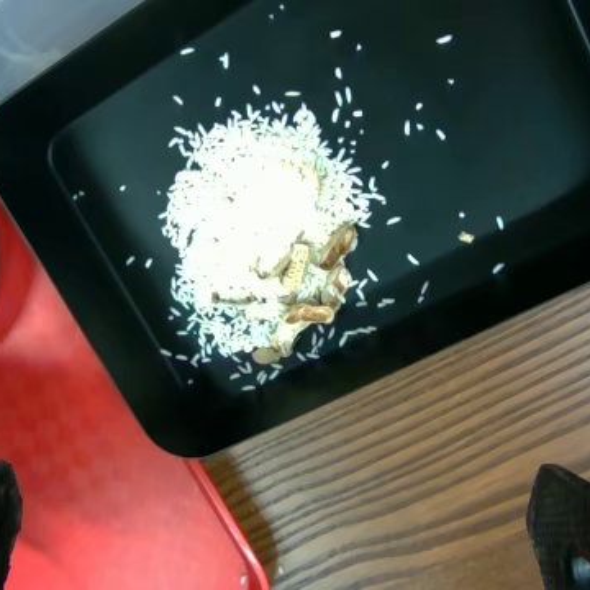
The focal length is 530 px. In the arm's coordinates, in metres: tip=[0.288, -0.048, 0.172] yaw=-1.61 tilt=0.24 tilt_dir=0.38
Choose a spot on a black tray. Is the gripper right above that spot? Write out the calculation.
Black tray: at (582, 153)
Going straight down, the gripper lands at: (311, 292)
Error right in the image ≈ 0.122 m
Error up in the image ≈ 0.067 m
Image right, in the arm's axes = (cos(yaw), sin(yaw)) = (cos(-1.61), sin(-1.61)) = (-0.039, -0.999)
Image up, in the arm's axes = (-sin(yaw), cos(yaw)) = (0.999, -0.039)
Move = error right × image right + error up × image up = 0.122 × (-0.039, -0.999) + 0.067 × (0.999, -0.039) = (0.062, -0.124) m
Target = tip + move = (0.288, -0.048) + (0.062, -0.124) = (0.350, -0.172) m
Distance to move = √(0.062² + (-0.124)²) = 0.139 m
Lined up (within 0.02 m)? 0.139 ≥ 0.02, so no
